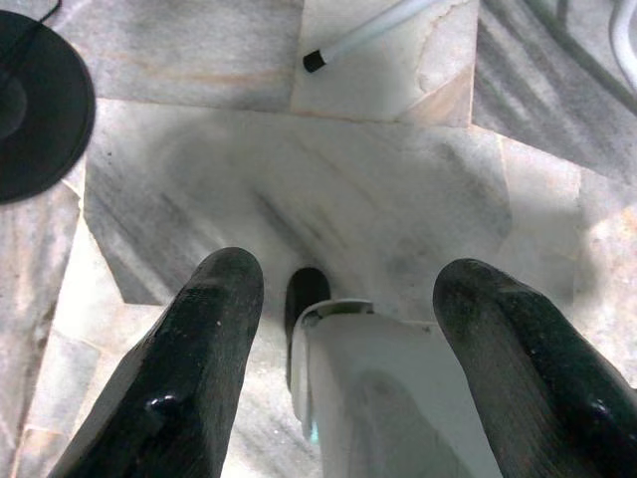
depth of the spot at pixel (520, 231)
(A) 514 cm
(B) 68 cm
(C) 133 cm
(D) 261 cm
B

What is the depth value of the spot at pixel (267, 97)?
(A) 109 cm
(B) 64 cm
B

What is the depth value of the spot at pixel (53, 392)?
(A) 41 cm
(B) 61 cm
B

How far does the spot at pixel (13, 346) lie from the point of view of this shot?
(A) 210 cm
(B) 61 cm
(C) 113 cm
B

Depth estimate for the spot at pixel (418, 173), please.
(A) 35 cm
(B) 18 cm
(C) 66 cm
C

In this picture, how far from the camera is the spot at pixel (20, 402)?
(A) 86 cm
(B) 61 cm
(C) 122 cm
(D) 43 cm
B

